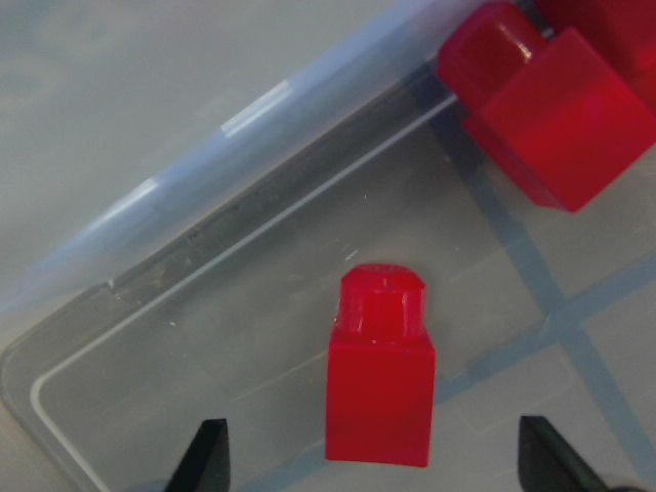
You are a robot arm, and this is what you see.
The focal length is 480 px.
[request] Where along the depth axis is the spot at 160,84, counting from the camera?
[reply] Approximately 13.8 cm
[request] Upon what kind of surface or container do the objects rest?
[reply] A clear plastic container
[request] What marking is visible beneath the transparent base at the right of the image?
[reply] Crossing blue-grey lines
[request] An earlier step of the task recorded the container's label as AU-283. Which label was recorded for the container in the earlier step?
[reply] AU-283
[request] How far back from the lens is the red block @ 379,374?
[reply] Approximately 13.8 cm
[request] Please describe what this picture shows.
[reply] Red blocks with raised knobs lie in a clear plastic container, with the dark tips of a gripper visible at the bottom edge.
